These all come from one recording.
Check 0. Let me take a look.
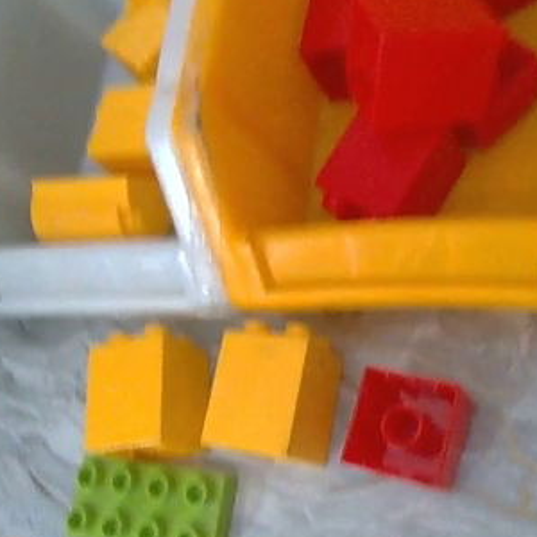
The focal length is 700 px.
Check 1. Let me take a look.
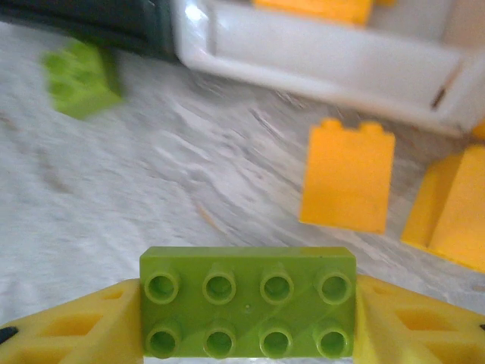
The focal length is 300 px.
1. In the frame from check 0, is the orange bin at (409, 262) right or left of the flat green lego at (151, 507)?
right
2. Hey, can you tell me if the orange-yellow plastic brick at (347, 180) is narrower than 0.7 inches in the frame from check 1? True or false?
false
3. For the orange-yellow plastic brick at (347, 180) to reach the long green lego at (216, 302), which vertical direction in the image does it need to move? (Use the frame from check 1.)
down
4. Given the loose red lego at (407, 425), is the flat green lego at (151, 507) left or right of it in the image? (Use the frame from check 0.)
left
